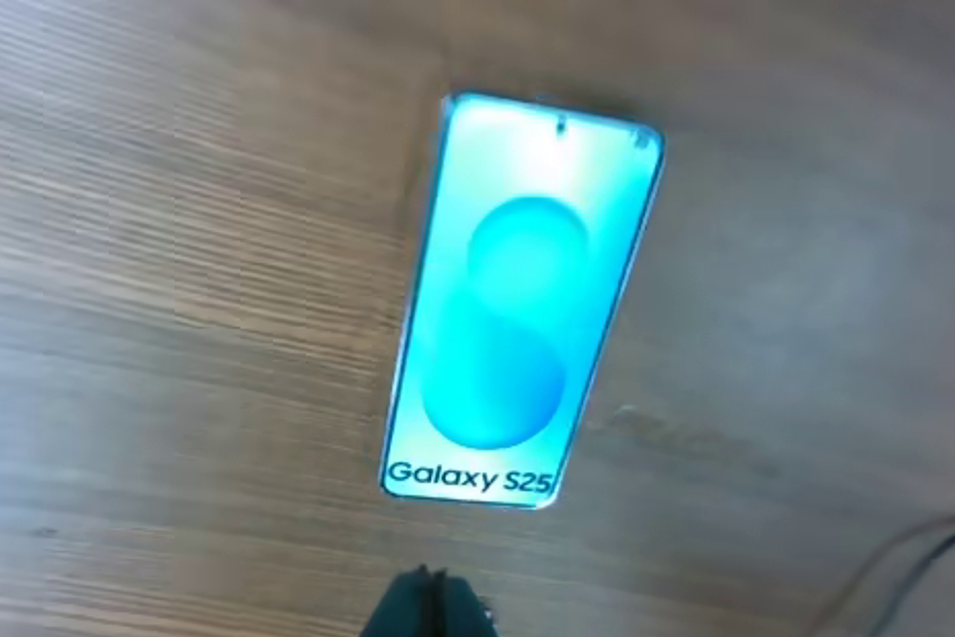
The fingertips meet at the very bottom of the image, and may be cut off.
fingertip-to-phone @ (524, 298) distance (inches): 6
